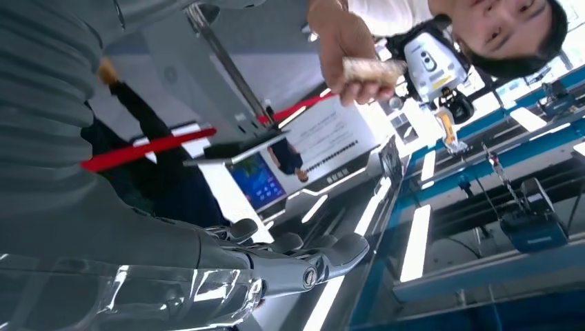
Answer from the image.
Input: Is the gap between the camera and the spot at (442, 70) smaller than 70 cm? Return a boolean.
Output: False
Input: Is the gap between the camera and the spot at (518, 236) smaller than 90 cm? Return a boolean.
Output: False
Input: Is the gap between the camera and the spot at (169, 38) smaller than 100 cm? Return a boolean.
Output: False
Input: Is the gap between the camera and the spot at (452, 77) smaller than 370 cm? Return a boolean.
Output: True
